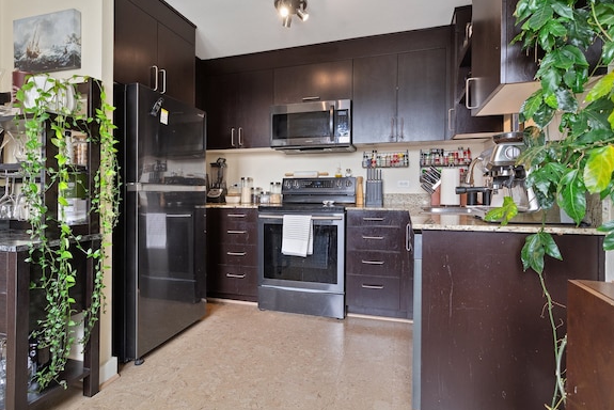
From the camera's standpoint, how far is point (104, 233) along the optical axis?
5.46 ft

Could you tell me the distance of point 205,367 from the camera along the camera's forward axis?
1885 millimetres

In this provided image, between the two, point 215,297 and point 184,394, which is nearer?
point 184,394

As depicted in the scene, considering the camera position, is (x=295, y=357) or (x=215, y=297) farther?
(x=215, y=297)

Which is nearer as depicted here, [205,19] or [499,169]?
[499,169]

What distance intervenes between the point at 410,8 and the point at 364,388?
2537mm

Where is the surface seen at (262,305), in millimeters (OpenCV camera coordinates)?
(-390, 876, 2822)

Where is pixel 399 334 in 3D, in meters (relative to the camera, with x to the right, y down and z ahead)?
(0.68, 0.95, 2.38)

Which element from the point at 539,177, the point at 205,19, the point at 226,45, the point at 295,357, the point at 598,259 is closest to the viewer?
the point at 539,177

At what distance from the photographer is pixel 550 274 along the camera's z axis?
3.99ft

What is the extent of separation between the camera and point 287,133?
2975 mm

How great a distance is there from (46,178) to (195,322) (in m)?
1.55

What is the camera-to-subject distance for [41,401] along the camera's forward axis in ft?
4.50

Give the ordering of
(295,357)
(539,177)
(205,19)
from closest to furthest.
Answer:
(539,177)
(295,357)
(205,19)

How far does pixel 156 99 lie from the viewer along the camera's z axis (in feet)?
6.42

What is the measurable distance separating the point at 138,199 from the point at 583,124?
6.49 feet

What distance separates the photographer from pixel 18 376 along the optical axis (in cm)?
126

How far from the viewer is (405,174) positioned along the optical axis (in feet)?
10.1

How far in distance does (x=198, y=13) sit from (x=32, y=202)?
1.82 meters

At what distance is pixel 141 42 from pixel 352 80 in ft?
5.55

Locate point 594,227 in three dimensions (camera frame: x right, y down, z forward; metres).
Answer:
(1.05, 0.08, 1.20)

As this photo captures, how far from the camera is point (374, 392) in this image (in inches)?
66.0

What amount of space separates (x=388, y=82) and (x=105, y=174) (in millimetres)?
2278
